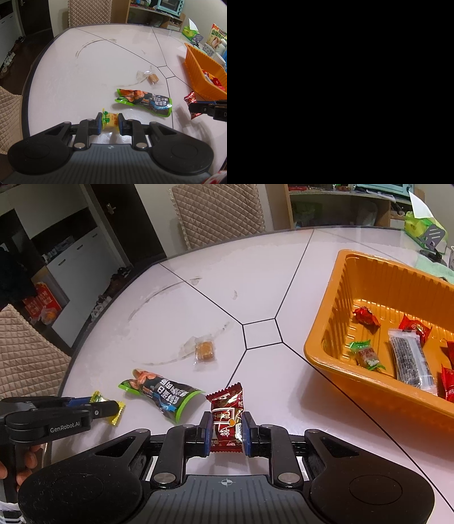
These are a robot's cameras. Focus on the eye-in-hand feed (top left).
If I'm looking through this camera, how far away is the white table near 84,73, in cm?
23.9

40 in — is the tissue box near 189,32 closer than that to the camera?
Yep.

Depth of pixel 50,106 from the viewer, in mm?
181

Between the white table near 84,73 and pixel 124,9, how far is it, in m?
0.937

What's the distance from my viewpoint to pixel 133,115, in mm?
189

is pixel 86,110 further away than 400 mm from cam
Nope.

